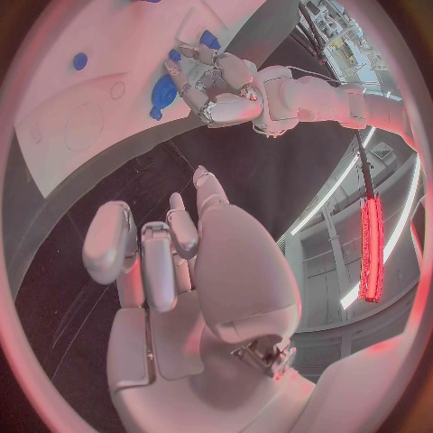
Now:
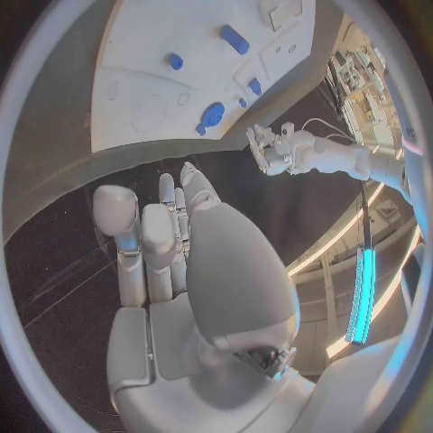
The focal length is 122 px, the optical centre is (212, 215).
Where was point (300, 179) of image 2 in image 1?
[289, 135]
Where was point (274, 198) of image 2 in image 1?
[264, 161]
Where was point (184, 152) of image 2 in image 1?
[148, 145]
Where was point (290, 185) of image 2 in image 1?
[278, 143]
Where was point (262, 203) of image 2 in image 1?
[253, 169]
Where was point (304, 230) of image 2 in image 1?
[301, 187]
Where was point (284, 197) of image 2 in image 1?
[274, 157]
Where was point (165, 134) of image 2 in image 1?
[114, 138]
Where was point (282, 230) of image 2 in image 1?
[278, 192]
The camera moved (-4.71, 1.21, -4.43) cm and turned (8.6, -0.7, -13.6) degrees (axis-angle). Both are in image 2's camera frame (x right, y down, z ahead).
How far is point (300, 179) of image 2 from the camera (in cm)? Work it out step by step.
Match in image 1: (289, 135)
Lens distortion: too large to triangulate
Depth by eye ~ 74.4 cm
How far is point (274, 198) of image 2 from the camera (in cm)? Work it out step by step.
Match in image 1: (264, 161)
Lens distortion: too large to triangulate
Depth by eye ~ 86.0 cm
